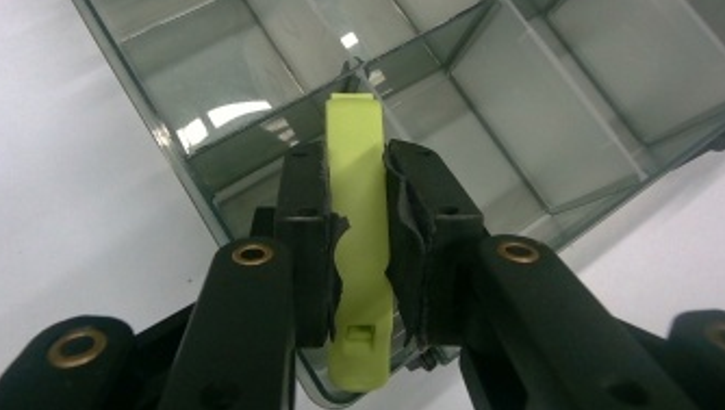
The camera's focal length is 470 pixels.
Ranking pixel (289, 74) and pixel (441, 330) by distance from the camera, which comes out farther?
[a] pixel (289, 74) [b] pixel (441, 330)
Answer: [a] pixel (289, 74)
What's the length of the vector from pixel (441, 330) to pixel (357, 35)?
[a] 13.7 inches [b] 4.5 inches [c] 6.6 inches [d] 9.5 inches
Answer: [b] 4.5 inches
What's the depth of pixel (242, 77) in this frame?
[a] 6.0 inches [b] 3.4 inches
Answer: [a] 6.0 inches
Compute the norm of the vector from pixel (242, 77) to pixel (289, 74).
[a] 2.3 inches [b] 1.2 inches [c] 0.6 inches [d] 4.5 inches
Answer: [c] 0.6 inches
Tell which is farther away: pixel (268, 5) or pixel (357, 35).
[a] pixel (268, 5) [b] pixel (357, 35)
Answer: [b] pixel (357, 35)
